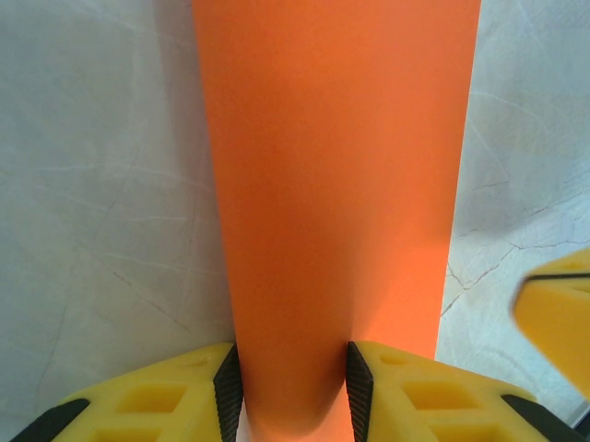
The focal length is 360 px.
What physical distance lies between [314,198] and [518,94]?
9.8 centimetres

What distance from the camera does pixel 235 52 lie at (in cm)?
6.0

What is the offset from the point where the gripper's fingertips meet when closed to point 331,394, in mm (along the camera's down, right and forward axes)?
(11, 10, 3)

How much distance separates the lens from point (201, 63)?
0.214 ft

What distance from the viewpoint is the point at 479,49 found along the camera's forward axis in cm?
10.7

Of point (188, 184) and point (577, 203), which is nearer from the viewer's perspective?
point (188, 184)

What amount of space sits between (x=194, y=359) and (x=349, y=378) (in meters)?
0.038

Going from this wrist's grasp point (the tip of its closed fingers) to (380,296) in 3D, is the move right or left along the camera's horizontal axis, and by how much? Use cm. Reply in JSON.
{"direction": "right", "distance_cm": 2.6}

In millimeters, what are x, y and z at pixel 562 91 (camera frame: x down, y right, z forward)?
(-51, 107, 141)

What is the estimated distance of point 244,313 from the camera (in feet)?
0.259

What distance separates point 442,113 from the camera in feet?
0.339

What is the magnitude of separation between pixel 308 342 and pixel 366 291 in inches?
0.94

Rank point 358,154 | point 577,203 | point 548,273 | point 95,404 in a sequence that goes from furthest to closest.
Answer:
point 577,203 > point 548,273 > point 358,154 > point 95,404

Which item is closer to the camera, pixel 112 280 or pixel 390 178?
pixel 112 280

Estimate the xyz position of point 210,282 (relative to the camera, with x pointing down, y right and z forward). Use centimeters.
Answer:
(1.4, -1.8, 8.2)

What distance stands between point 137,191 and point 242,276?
2.7 centimetres

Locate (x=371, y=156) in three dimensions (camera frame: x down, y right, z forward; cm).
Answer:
(-1.6, 1.9, 8.5)

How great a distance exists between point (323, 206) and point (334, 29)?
35 mm

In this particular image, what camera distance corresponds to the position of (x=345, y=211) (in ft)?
0.272

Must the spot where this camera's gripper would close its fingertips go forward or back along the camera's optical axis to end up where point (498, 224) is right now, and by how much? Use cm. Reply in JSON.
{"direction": "forward", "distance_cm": 5.3}

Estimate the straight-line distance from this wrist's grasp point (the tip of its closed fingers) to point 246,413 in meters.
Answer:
0.021

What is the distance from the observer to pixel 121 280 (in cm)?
7.0

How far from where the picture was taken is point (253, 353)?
82 mm

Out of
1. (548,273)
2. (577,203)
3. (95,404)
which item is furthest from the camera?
(577,203)

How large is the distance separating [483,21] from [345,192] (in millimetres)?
72

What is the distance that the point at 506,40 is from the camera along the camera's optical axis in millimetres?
112

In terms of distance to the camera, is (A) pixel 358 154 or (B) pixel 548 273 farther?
(B) pixel 548 273
